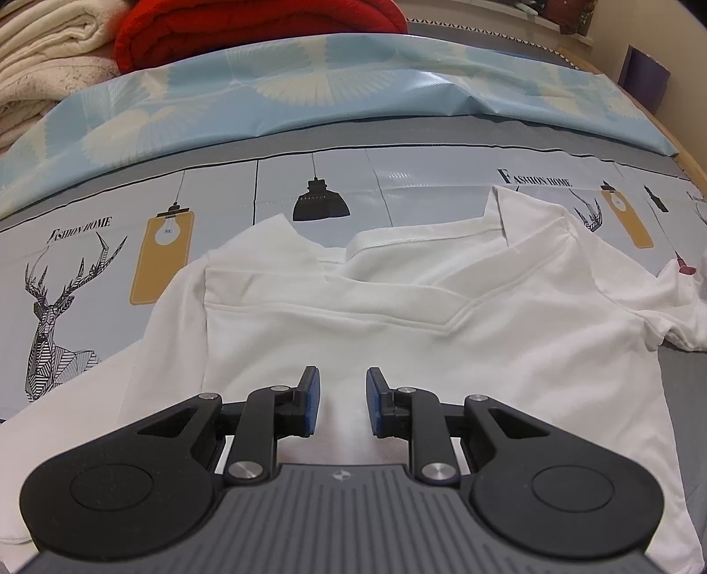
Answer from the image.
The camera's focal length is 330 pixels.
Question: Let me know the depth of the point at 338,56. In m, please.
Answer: Maybe 0.465 m.

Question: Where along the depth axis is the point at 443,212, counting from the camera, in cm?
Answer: Close to 32.4 cm.

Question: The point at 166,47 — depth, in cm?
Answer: It's roughly 40.2 cm from the lens.

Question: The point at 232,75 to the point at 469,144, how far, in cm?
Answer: ~40.6 cm

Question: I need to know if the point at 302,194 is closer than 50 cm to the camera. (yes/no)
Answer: yes

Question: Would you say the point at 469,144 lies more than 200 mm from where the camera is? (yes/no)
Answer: yes

